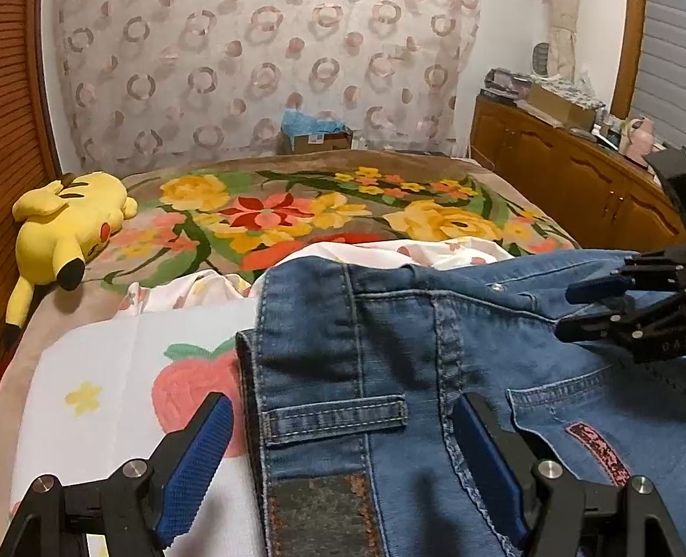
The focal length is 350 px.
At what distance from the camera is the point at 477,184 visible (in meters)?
1.153

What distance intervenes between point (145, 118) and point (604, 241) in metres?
2.175

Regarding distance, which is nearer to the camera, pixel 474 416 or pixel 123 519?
pixel 123 519

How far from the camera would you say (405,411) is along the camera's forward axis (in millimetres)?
148

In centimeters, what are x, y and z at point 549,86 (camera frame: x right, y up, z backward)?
(103.8, 100.6, -137.1)

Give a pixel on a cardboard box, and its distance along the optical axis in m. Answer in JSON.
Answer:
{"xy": [316, 141], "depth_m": 1.575}

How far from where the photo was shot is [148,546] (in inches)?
1.75

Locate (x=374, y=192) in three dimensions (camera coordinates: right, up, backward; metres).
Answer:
(0.092, 0.253, -1.005)

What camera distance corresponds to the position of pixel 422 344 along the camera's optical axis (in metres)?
0.161

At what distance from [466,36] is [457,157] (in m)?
0.774

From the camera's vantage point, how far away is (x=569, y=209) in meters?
1.344

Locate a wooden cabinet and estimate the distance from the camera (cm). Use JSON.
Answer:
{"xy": [567, 171], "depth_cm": 131.4}

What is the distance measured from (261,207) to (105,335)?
731mm

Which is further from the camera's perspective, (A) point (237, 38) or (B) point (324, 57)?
(B) point (324, 57)

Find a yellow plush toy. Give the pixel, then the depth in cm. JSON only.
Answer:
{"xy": [66, 223], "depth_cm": 53.5}

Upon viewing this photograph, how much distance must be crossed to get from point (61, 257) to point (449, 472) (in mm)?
661

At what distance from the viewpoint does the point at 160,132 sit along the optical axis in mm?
1496

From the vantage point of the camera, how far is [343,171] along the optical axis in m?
1.097

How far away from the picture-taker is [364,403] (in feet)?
0.481

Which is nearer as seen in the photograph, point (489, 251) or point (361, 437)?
point (361, 437)

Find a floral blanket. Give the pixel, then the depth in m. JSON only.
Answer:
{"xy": [294, 212], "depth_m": 0.880}
